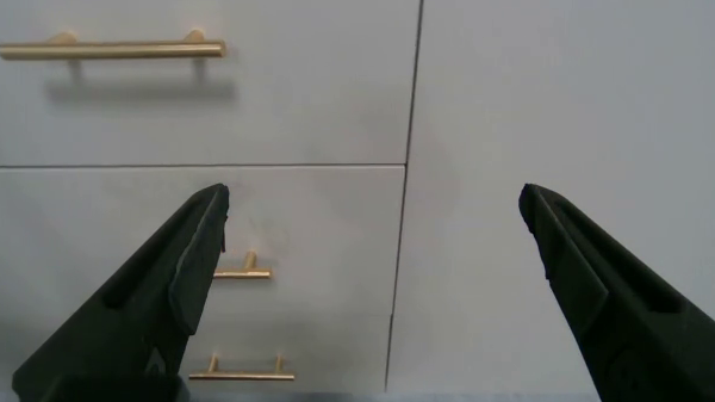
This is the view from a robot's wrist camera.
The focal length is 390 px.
How much depth separates point column 312, row 279 from point column 261, row 352, in centimeters? Round it. Format: JSON
=> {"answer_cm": 11}
How much depth separates point column 423, row 74 from point column 66, row 205, in centimeters? Round it. Format: JSON
=> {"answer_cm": 6}
Give me the depth of point column 458, row 226. (in centimeters) Round it. Format: JSON
=> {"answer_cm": 39}
In this picture, how far from the camera is point column 337, row 227, in centimeters? Round it. Format: JSON
=> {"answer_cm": 38}
